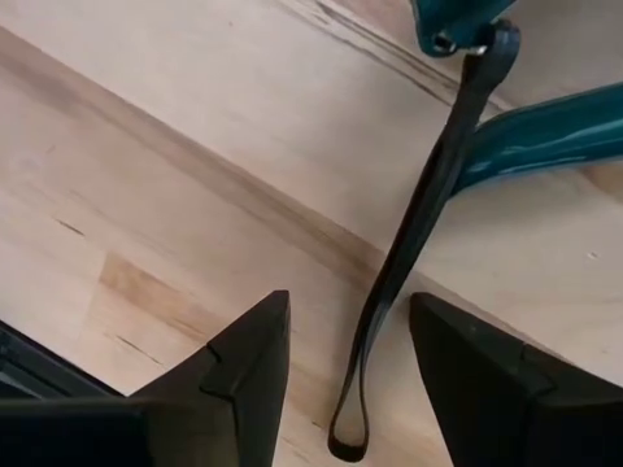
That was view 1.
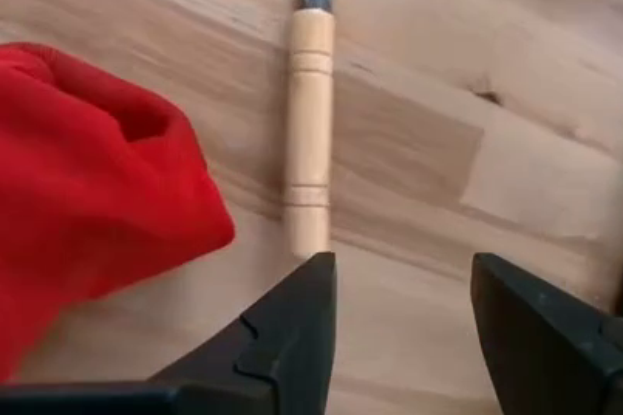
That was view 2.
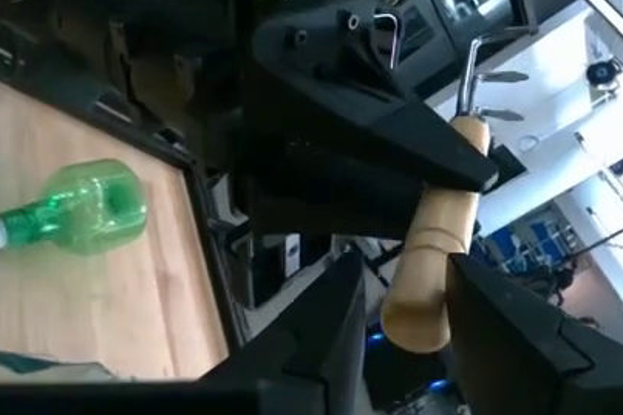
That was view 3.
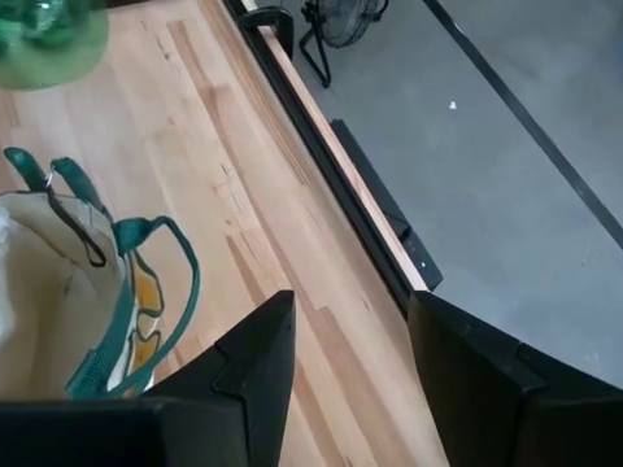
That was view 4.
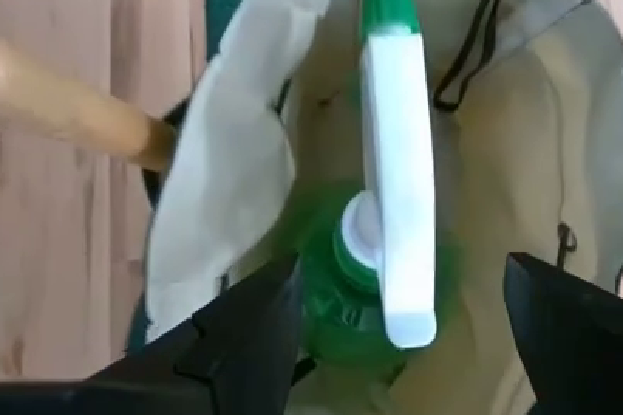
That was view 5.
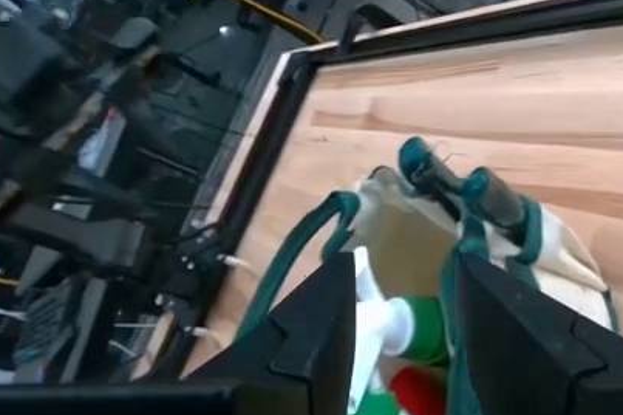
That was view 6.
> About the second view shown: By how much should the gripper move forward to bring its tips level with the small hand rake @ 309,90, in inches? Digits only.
3.7
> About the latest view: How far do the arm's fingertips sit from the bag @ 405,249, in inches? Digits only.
6.3
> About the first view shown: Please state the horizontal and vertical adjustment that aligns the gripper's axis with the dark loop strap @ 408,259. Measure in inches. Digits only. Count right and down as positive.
+0.4, -0.7
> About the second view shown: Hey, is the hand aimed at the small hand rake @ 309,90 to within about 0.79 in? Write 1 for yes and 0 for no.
0
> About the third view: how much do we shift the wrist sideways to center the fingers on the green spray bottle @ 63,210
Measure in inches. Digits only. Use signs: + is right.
-11.0
